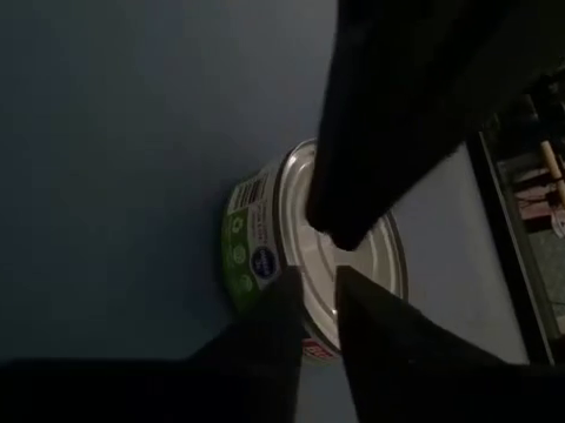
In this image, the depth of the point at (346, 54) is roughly 67 millimetres.
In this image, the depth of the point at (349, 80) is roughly 62 millimetres.
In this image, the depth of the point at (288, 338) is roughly 69 millimetres.
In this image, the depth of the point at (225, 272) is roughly 133 millimetres.
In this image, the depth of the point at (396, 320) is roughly 70 millimetres.
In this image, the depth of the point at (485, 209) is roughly 478 millimetres.
